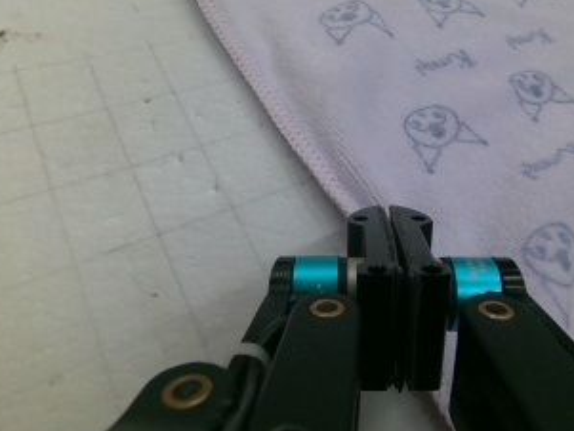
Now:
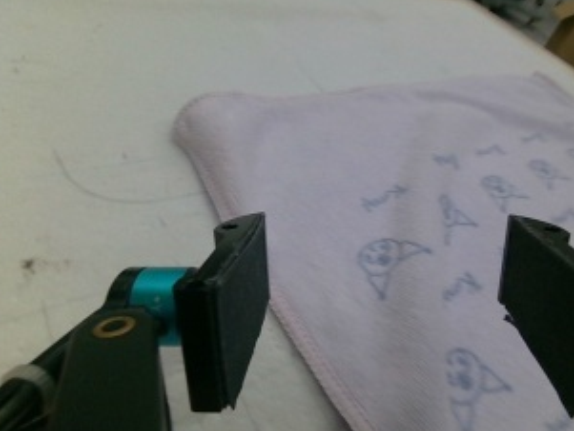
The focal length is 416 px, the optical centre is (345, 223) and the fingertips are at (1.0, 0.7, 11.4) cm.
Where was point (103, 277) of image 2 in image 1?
[72, 49]
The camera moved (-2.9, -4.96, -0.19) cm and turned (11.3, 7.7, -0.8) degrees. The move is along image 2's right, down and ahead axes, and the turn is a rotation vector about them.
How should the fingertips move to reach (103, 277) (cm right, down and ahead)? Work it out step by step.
Same point in image 1: (72, 49)
Lens distortion: small
Corrected for the turn = (72, 49) rotated by (-11.3, -7.7, 0.8) degrees = (8, 123)
Parallax in y = 123 - 277 = -154 px
Pixels from centre = 123 - 223 = -100 px
Depth = (focal length × move down - pixels from centre × move ahead) / parallax = (416 × (-4.96) - (-100) × (-0.19)) / (-154) = (-2063.36 - 19) / (-154) = -2082.36 / (-154) = 13.5 cm
Right of the camera = (x - centre x) × depth / focal length = (103 - 345) × 13.5 / 416 = -7.9 cm
Down from the camera = (y - centre y) × depth / focal length = (277 - 223) × 13.5 / 416 = 1.8 cm
Offset = (right, down, depth) - fingertips = (-7.9, 1.8, 13.5) - (1.0, 0.7, 11.4) = (-8.9, 1.1, 2.1) cm
Would closing now pinch that exact spot? no
